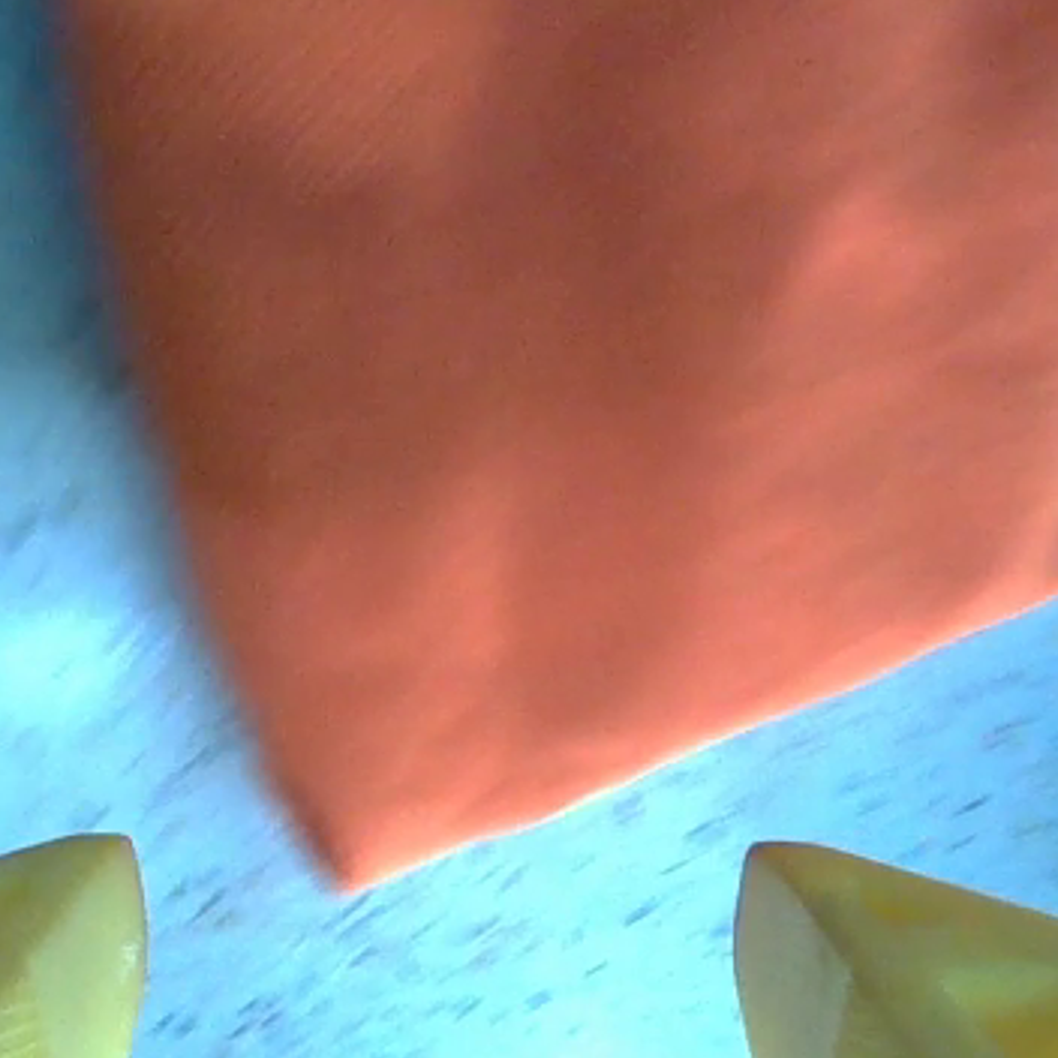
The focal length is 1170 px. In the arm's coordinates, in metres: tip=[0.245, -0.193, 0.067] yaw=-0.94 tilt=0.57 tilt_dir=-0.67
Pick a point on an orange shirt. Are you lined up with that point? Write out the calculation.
Orange shirt: at (719, 266)
Going straight down, the gripper lands at: (243, 690)
Error right in the picture ≈ 0.055 m
Error up in the picture ≈ 0.043 m
Picture right, in the arm's axes = (cos(yaw), sin(yaw)) = (cos(-0.94), sin(-0.94)) = (0.590, -0.808)
Picture up, in the arm's axes = (-sin(yaw), cos(yaw)) = (0.808, 0.590)
Move = error right × picture right + error up × picture up = 0.055 × (0.590, -0.808) + 0.043 × (0.808, 0.590) = (0.067, -0.019) m
Goal = tip + move = (0.245, -0.193) + (0.067, -0.019) = (0.312, -0.212) m
Distance to move = √(0.067² + (-0.019)²) = 0.070 m
Lined up (within 0.02 m)? 0.070 ≥ 0.02, so no
